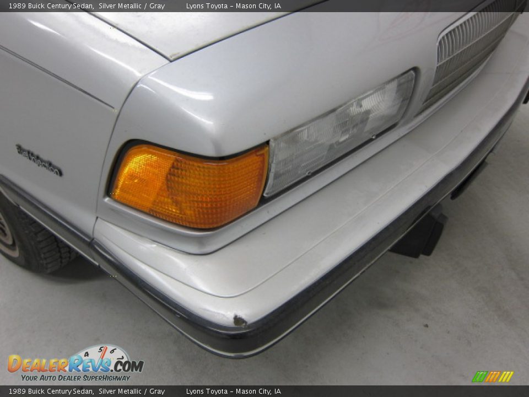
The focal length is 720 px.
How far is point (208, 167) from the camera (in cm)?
107.4
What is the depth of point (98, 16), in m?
1.135
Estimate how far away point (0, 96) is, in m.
1.221
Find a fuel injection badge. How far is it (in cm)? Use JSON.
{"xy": [38, 160], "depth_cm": 123.8}
